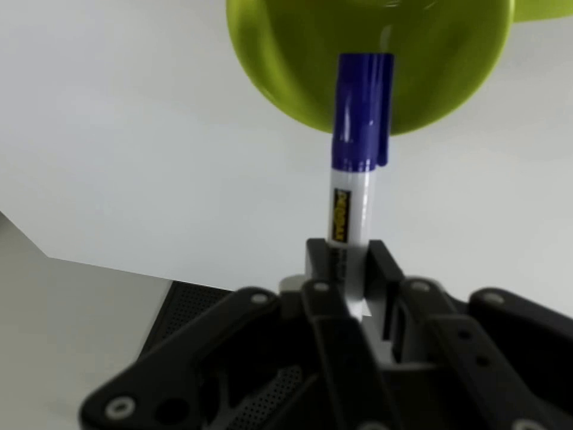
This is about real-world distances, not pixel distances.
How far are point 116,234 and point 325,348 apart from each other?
1.516ft

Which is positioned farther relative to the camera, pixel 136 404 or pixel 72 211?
pixel 72 211

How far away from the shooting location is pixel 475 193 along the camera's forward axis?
313 mm

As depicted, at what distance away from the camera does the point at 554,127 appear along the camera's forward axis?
0.840 feet

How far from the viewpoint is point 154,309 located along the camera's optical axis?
87.0cm

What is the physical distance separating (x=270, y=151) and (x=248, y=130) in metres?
0.025

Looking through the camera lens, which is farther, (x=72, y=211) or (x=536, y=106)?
(x=72, y=211)

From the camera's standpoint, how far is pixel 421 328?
106 millimetres

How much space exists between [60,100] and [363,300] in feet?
0.988

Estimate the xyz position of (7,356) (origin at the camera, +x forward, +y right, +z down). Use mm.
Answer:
(839, -548, 277)

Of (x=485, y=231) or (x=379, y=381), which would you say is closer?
(x=379, y=381)

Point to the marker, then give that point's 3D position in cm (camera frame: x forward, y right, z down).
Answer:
(353, 197), at (15.1, 2.3, -0.6)

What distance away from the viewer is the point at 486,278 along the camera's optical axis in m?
0.391

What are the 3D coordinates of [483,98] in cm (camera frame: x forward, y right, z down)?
(25.2, 11.1, -6.6)

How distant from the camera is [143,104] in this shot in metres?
0.324

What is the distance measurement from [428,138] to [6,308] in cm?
94.1

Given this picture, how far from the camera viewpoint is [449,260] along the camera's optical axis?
0.383 m

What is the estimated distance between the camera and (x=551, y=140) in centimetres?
26.4
